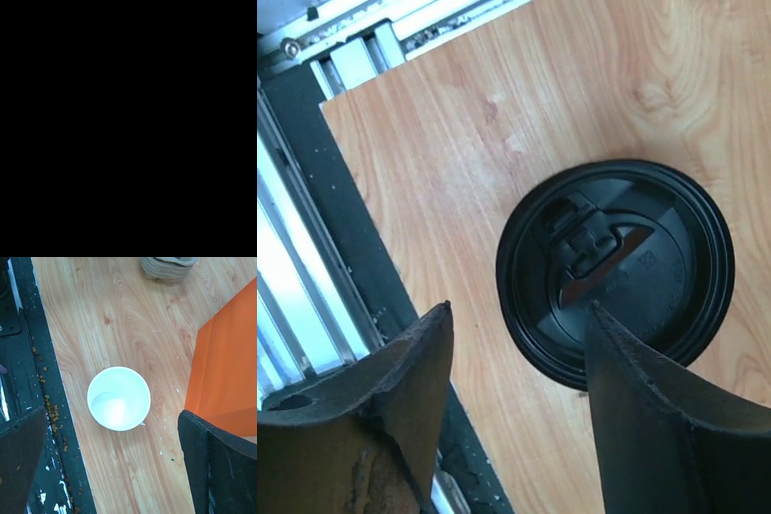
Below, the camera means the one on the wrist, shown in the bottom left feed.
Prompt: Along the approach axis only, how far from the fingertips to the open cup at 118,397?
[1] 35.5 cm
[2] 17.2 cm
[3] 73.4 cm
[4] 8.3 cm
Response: 2

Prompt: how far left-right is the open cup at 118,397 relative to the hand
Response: right: 0.1 cm

